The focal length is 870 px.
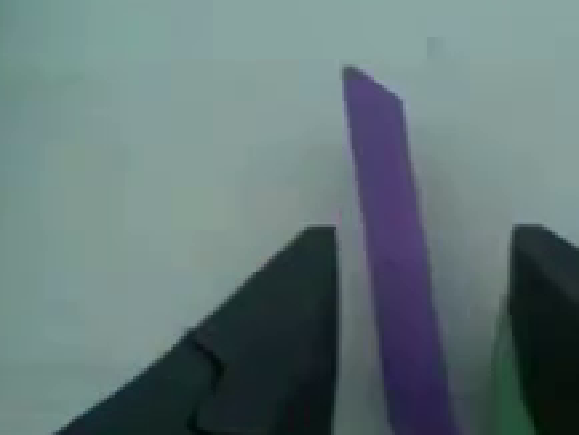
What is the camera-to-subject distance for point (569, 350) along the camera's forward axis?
84mm

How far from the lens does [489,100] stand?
133mm

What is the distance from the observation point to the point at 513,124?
13.1cm

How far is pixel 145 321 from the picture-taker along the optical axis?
12.8 centimetres

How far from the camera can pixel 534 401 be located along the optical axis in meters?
0.096

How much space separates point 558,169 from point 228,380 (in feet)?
0.252

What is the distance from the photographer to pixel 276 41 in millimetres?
141

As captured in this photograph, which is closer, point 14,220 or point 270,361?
point 270,361

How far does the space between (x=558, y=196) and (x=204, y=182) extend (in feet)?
0.176

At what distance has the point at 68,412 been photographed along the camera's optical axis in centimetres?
12.6

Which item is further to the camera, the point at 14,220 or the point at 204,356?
the point at 14,220

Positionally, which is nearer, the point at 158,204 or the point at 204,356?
the point at 204,356

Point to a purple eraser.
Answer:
[396,268]

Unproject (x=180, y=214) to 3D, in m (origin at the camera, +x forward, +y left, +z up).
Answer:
(0.133, 0.016, 0.001)

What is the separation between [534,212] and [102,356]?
0.216ft

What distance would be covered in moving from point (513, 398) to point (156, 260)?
55mm

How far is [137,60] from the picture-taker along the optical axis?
0.143m

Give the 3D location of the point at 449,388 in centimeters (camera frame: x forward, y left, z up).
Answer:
(11.9, -2.2, -2.3)
